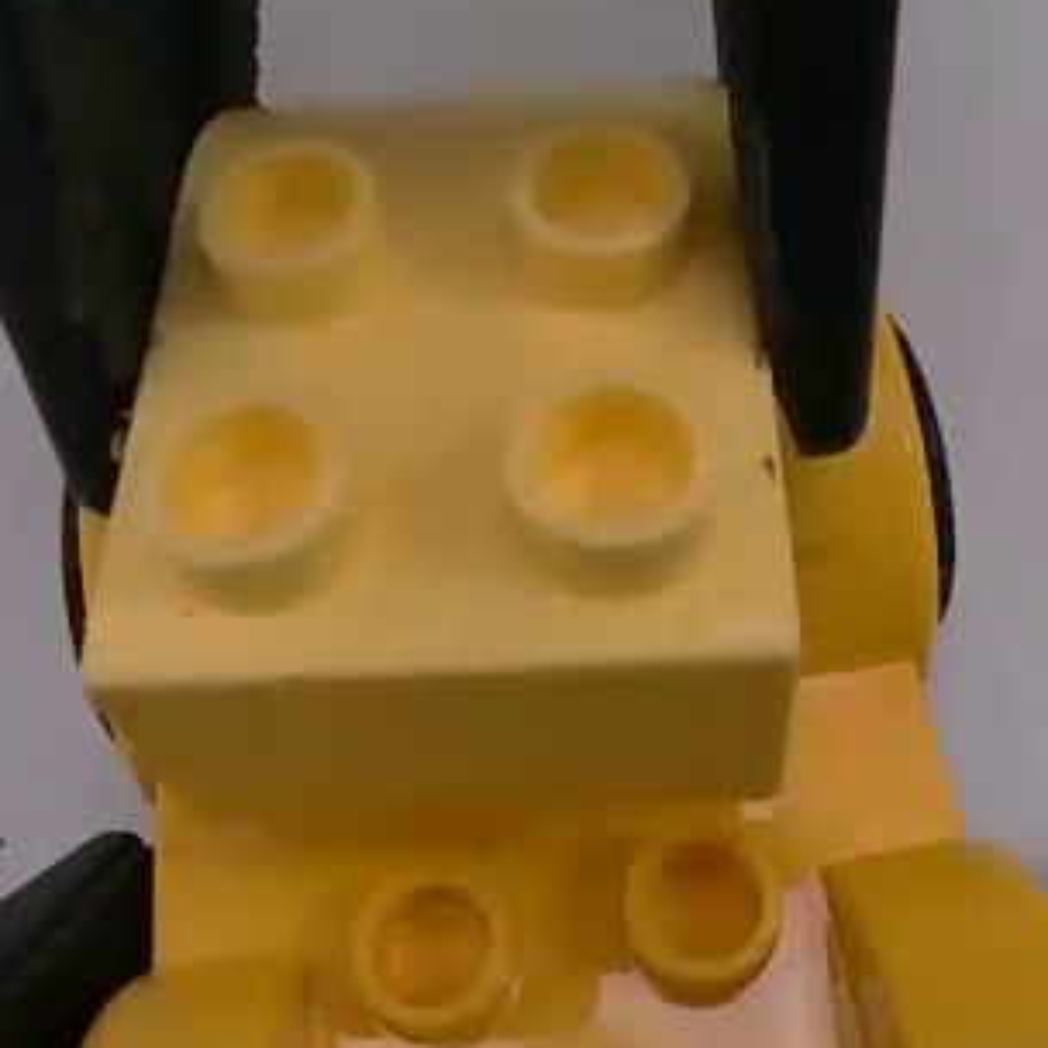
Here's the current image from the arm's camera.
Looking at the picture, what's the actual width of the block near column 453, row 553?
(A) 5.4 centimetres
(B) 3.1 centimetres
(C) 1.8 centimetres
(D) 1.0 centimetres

B

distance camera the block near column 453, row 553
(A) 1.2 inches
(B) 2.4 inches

B

